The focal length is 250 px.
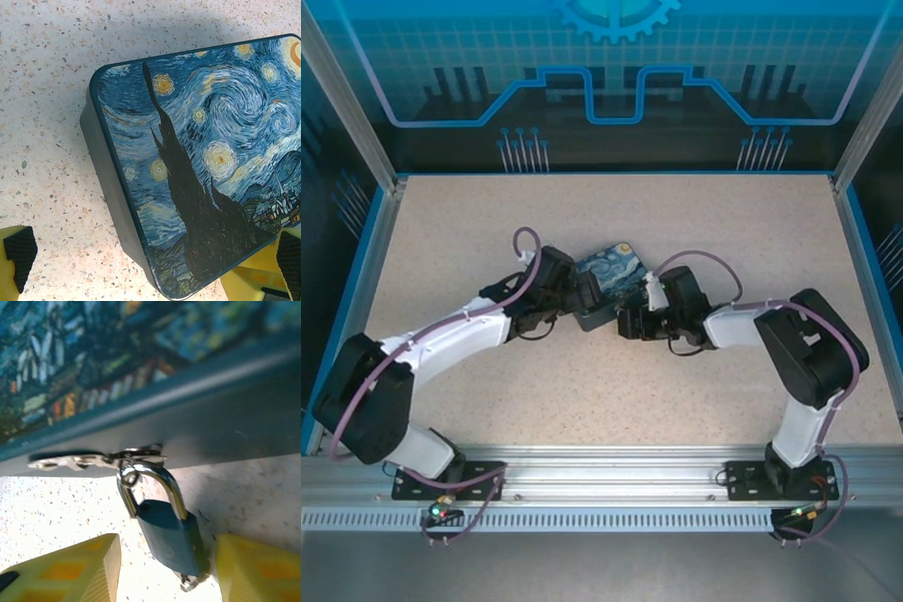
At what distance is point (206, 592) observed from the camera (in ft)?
0.320

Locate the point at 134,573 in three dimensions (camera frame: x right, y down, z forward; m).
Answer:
(-0.008, 0.062, 0.124)

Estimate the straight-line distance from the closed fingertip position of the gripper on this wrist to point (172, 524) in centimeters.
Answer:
1.6

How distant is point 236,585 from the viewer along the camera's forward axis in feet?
0.221

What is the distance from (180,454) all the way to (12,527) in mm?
216

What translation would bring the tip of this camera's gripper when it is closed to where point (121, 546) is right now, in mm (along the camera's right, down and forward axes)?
(-22, 16, 40)

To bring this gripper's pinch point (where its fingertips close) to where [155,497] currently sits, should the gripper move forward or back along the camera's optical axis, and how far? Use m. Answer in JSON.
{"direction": "forward", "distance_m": 0.028}

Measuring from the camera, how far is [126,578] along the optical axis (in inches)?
5.02

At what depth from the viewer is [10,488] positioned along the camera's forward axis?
0.792ft

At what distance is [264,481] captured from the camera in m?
0.087

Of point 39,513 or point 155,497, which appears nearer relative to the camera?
point 155,497

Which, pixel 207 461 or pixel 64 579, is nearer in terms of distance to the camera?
pixel 64 579

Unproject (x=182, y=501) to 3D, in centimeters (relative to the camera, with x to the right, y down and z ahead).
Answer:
(1.0, 1.6, 7.9)

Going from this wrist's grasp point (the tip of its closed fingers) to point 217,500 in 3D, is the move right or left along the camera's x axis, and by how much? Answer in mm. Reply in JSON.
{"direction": "right", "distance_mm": 21}

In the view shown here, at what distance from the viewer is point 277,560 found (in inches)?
2.68

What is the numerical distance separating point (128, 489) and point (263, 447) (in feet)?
0.145

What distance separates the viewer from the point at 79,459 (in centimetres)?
5.6

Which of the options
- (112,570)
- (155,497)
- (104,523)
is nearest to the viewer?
(112,570)

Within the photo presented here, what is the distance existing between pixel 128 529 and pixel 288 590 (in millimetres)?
88

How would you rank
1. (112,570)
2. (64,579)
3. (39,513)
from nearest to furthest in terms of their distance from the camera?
(64,579) < (112,570) < (39,513)

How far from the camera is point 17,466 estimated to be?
2.56 inches

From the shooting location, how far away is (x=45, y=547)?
186 millimetres

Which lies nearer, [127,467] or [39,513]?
[127,467]

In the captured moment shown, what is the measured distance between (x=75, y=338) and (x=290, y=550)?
0.088m

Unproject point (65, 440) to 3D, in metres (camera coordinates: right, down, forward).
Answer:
(-0.015, -0.002, 0.044)

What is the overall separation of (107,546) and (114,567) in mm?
11

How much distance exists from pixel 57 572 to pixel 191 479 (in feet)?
0.202
